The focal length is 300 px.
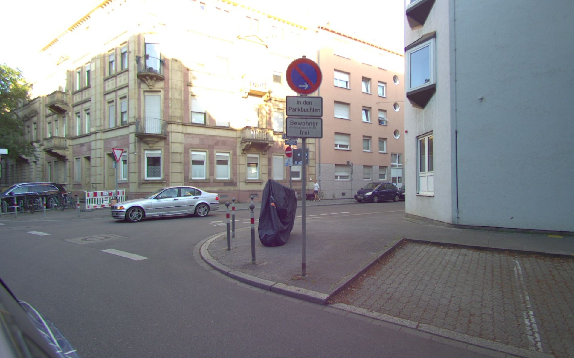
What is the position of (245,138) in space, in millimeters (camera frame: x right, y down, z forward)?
(-2545, -2607, 20317)

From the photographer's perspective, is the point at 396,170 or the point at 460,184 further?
the point at 396,170

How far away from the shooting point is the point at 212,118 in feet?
65.9

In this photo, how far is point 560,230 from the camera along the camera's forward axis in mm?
7282

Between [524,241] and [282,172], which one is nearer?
[524,241]

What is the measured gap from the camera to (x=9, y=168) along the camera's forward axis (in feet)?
111

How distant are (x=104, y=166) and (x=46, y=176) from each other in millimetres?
11444

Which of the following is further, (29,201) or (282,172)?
(282,172)

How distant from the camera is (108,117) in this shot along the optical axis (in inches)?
828

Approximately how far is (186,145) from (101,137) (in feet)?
23.0

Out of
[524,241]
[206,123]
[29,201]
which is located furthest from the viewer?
[206,123]

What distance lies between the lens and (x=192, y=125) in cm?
1930

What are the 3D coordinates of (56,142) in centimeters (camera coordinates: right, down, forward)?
(-1790, -274, 2360)

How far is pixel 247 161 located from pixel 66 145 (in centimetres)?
1533

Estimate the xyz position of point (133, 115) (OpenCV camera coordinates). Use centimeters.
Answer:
(-931, -377, 1858)

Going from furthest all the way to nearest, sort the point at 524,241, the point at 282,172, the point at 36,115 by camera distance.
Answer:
1. the point at 36,115
2. the point at 282,172
3. the point at 524,241

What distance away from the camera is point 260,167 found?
2186 cm

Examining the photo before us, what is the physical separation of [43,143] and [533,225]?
116 ft

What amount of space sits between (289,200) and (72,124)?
2466 centimetres

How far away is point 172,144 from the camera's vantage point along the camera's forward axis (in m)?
18.6

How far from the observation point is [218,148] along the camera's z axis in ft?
66.5

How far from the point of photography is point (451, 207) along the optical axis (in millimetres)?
8776

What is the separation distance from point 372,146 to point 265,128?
11825mm
